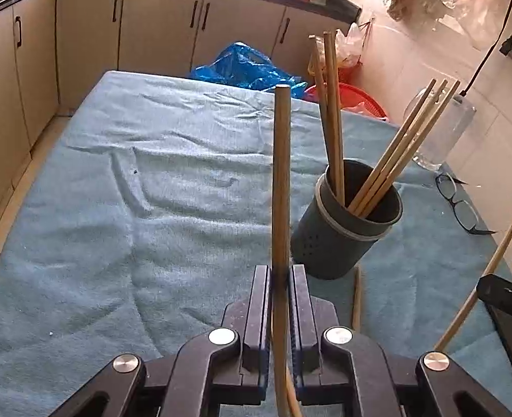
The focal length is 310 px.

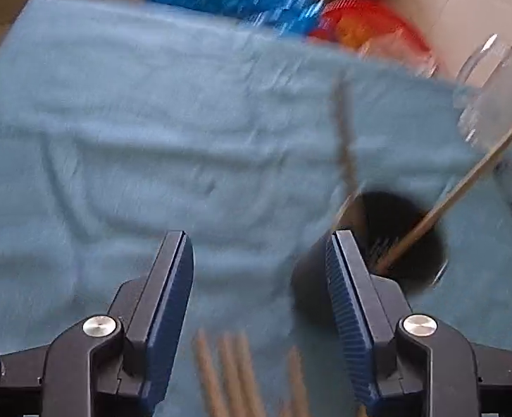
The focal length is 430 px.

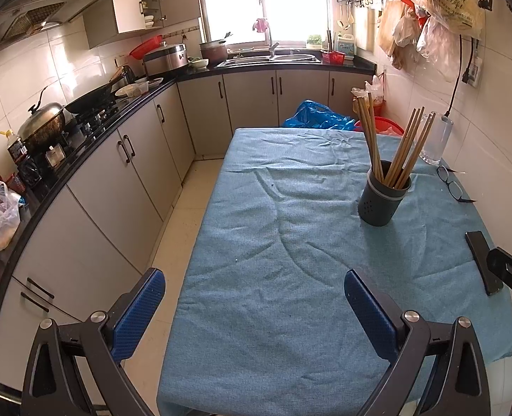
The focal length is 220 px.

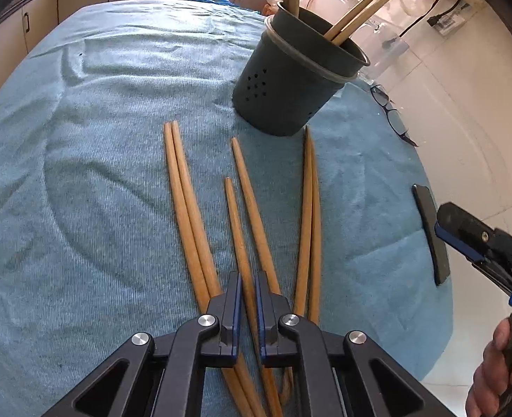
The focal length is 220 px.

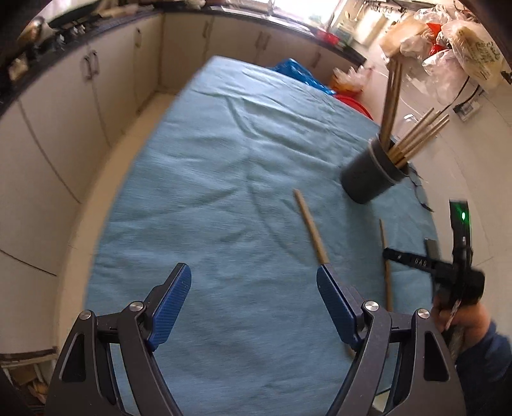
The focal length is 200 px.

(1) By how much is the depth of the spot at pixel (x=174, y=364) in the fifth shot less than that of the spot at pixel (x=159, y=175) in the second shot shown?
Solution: 23.1 cm
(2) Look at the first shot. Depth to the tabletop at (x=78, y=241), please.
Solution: 26.7 cm
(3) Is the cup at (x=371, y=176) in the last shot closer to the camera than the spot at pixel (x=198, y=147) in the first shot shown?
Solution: yes
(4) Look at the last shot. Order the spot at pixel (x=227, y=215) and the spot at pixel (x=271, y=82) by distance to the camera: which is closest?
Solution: the spot at pixel (x=227, y=215)
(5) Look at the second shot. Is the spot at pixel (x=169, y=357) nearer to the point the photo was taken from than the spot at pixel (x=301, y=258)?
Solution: yes
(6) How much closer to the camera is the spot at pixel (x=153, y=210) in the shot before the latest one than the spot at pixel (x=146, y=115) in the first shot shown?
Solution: 30.5 cm
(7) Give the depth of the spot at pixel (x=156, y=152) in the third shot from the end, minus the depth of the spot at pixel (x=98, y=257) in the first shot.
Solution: 92.0 cm
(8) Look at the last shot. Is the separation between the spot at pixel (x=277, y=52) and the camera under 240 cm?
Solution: yes
